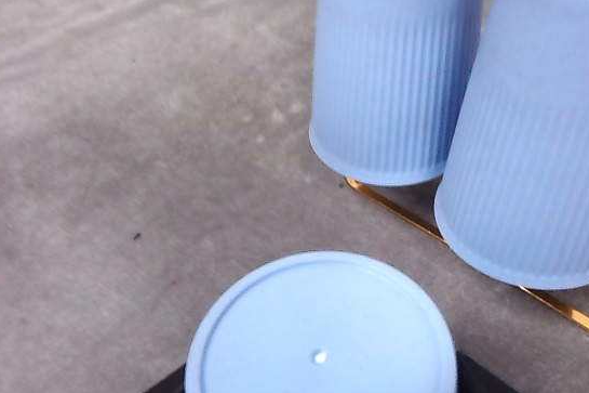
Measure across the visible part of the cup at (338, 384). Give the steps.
Physical span ~ 5.3 cm
Edge pixels: (184, 384), (456, 384)
Span in pixels = 456 - 184 = 272 px
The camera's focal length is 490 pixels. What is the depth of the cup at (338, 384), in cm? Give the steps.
Distance = focal length * physical span / span in pixels = 490 * 5.3 / 272 = 9.5 cm
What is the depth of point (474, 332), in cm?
22.7
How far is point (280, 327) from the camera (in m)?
0.102
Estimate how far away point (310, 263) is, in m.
0.112
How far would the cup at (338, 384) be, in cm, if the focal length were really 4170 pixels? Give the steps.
Distance = focal length * physical span / span in pixels = 4170 * 5.3 / 272 = 81.3 cm
